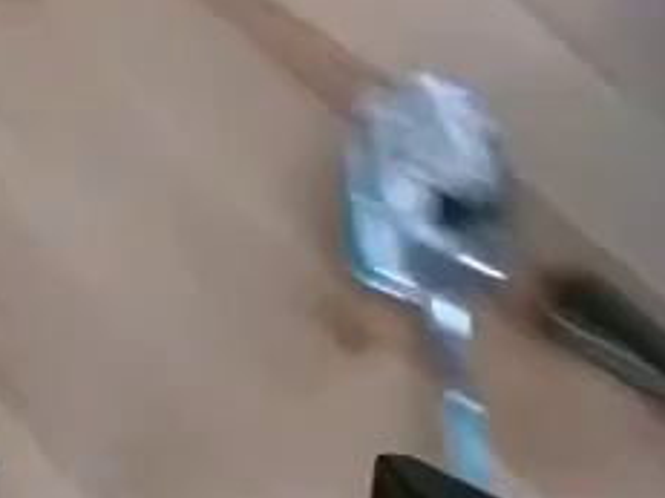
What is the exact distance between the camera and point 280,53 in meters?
0.27

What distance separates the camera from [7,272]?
0.26 metres

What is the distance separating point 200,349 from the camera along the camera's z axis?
0.838ft

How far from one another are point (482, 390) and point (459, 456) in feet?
0.06

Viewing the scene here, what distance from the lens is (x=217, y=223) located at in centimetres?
26.0

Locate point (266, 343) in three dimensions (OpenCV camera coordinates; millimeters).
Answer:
(-18, 26, 257)

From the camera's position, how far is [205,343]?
0.839 feet

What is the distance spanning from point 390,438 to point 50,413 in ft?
0.30

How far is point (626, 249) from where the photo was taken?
0.868 feet

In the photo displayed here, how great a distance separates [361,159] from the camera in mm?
249

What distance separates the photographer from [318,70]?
10.51 inches

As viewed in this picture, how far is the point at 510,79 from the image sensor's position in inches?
10.59

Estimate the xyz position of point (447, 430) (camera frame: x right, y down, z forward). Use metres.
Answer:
(0.029, 0.048, 0.256)

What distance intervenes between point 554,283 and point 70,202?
0.430 feet

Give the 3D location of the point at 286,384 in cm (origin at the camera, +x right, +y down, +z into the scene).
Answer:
(-1.3, 3.7, 25.5)

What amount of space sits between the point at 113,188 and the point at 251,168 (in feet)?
0.13

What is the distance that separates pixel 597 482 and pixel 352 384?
6.6 centimetres

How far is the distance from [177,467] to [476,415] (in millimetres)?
80
